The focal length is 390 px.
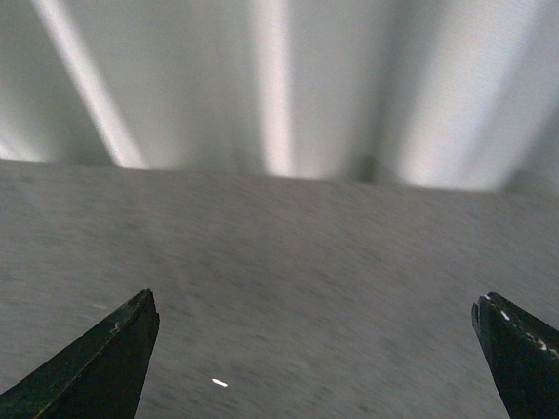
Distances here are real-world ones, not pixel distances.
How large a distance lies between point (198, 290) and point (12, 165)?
0.258 m

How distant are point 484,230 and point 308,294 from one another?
0.530 feet

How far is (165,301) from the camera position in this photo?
0.990 feet

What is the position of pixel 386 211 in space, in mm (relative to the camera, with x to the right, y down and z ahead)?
(95, 2, 345)

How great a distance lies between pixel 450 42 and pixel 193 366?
11.57 inches

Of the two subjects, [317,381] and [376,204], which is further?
[376,204]

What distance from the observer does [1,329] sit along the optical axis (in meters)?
0.294

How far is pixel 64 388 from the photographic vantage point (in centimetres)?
6.5

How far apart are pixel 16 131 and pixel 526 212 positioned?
507 millimetres

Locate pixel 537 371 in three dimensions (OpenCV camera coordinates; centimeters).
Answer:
(5.2, 3.3, 7.7)

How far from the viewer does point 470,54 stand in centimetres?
28.7

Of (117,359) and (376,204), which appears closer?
(117,359)

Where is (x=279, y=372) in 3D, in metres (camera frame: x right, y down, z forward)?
(0.000, 0.113, 0.265)

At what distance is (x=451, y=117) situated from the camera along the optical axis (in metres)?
0.334

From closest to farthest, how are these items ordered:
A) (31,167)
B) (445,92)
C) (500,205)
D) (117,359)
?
1. (117,359)
2. (445,92)
3. (500,205)
4. (31,167)

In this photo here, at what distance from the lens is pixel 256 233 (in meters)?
0.337

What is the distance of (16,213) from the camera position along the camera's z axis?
0.361 metres

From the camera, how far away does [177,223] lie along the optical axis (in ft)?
1.139

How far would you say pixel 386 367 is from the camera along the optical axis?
264 millimetres

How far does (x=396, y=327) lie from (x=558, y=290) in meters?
0.130

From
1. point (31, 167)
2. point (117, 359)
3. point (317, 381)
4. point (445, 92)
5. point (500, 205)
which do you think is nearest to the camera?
point (117, 359)

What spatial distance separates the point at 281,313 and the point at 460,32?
0.783 feet

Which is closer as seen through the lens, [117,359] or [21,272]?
[117,359]
